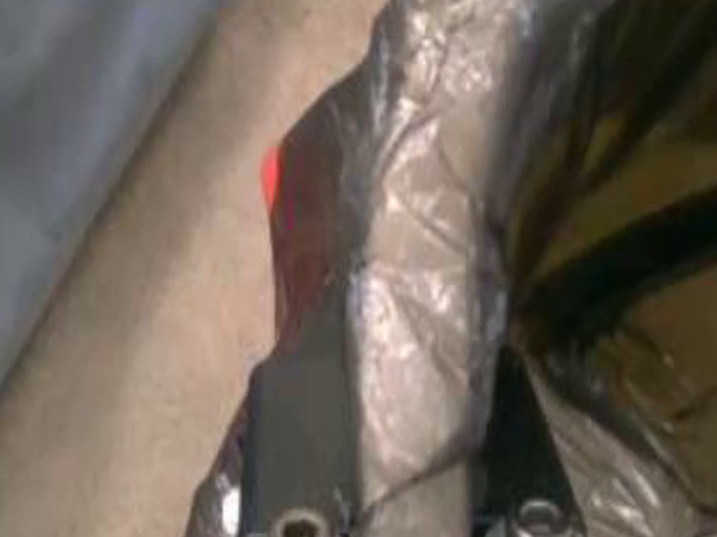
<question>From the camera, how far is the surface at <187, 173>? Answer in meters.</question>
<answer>0.689 meters</answer>
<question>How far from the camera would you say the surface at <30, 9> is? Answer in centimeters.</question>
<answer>38.7 centimeters</answer>
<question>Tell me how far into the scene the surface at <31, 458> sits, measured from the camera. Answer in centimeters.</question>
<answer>54.1 centimeters</answer>
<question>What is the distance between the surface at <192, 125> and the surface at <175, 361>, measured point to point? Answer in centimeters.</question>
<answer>19.4 centimeters</answer>
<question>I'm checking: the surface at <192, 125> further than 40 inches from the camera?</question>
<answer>no</answer>
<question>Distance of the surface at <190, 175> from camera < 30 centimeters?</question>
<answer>no</answer>
